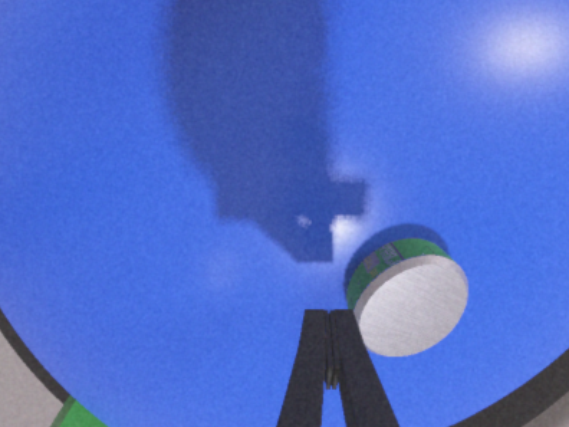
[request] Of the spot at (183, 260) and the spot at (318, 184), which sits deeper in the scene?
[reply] the spot at (183, 260)
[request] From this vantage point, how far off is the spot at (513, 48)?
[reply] about 10.6cm
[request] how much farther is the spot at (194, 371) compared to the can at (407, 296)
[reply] about 8.4cm
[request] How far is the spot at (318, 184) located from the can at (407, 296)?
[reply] about 8.7cm
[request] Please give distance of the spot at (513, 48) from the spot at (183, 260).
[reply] about 30.6cm
